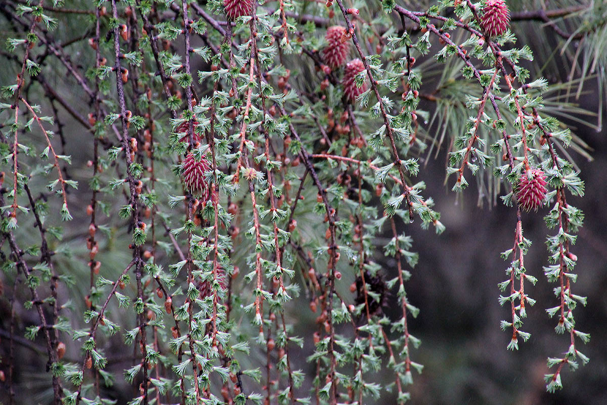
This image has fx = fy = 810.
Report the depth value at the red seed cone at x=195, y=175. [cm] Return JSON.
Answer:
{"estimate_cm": 50.0}
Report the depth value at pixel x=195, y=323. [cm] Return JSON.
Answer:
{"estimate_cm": 48.8}
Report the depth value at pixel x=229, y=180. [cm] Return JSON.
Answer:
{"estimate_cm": 49.4}
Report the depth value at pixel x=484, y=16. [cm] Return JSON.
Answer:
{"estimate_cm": 51.0}
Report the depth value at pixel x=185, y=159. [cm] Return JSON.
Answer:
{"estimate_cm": 50.5}
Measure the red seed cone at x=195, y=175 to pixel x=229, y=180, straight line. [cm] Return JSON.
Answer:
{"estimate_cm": 2.3}
